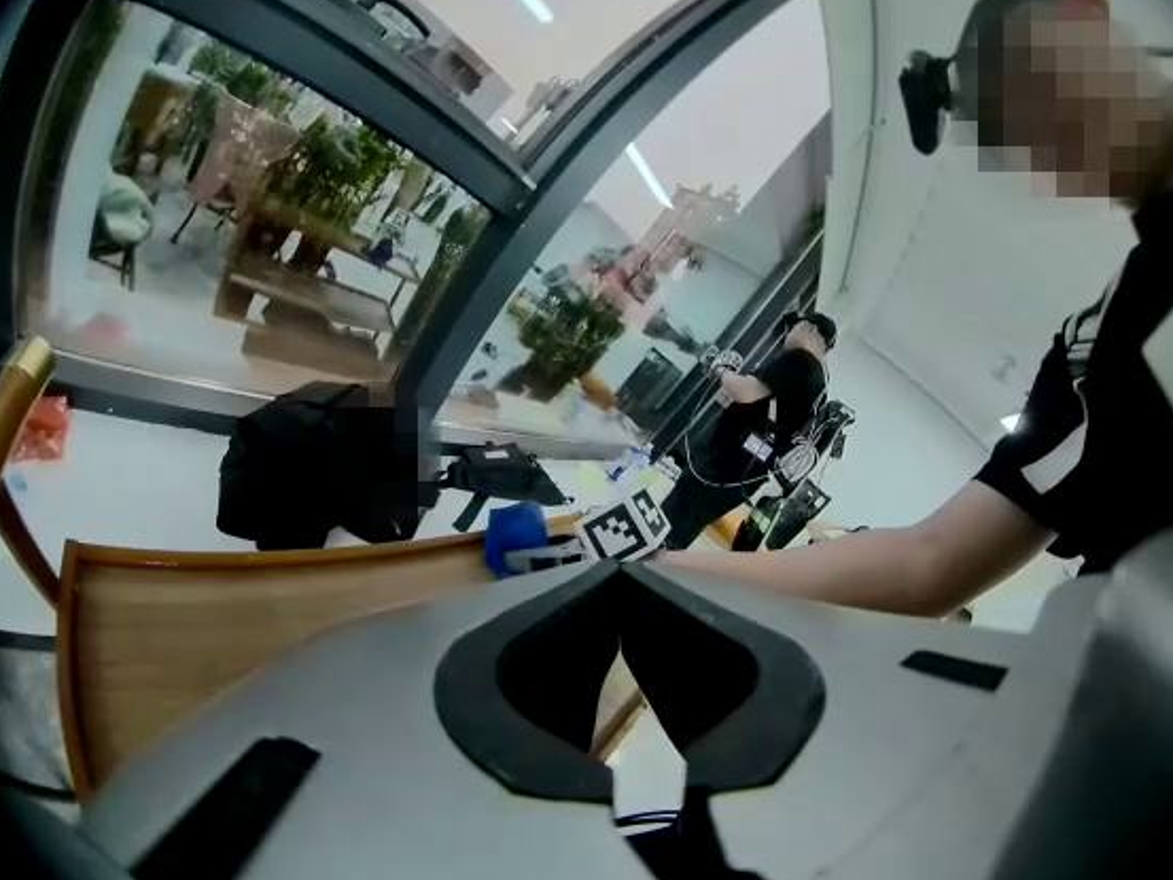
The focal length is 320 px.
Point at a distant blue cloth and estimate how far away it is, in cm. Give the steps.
Position in the image: (512, 535)
Edge pixels: (486, 547), (546, 530)
Apparent size = √((546 − 486)² + (547 − 530)²) = 62 px
Actual size ≈ 7.8 cm
Depth = focal length × actual size ÷ apparent size = 320 × 7.8 ÷ 62 = 40.3 cm
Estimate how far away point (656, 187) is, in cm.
79.5
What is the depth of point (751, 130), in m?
0.796
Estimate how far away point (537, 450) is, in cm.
119.1
